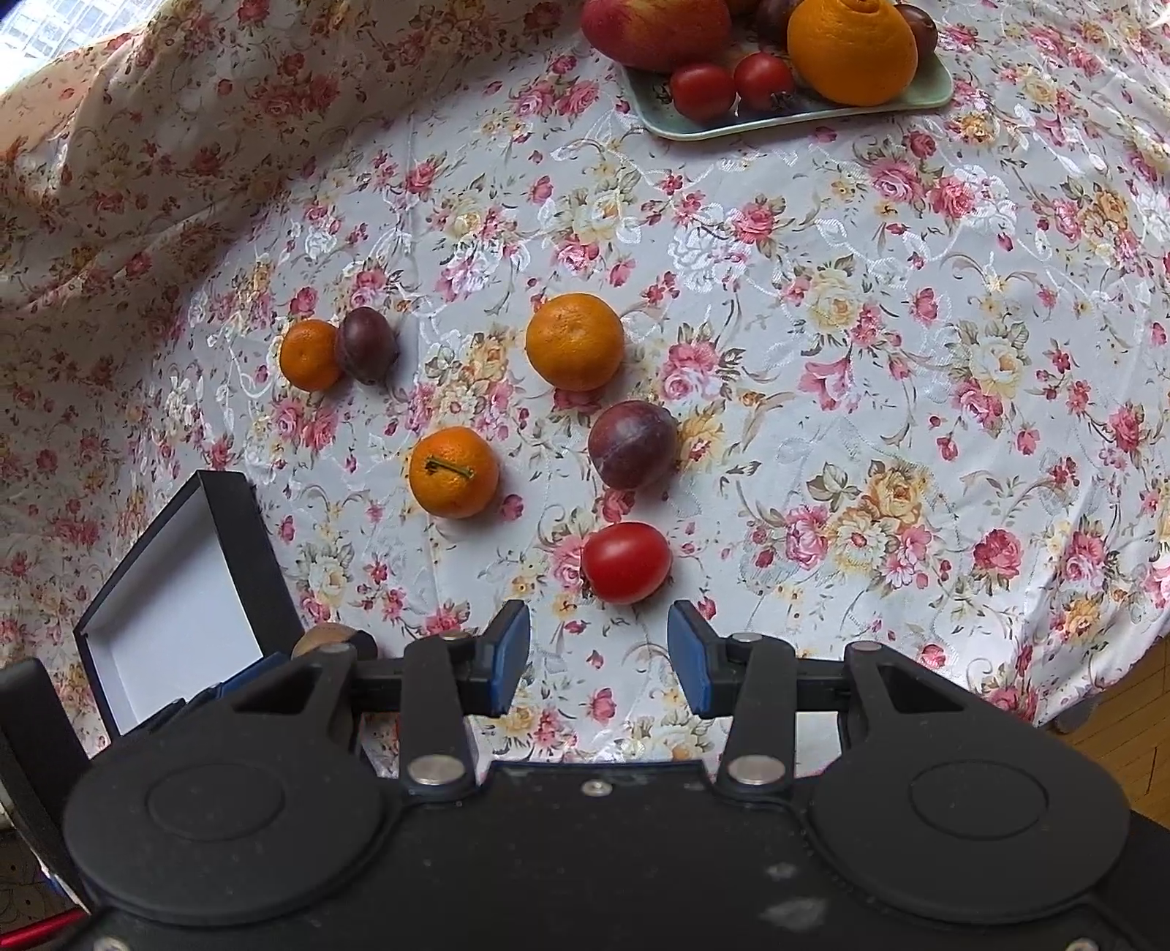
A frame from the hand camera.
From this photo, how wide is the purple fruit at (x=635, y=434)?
Around 1.4 inches.
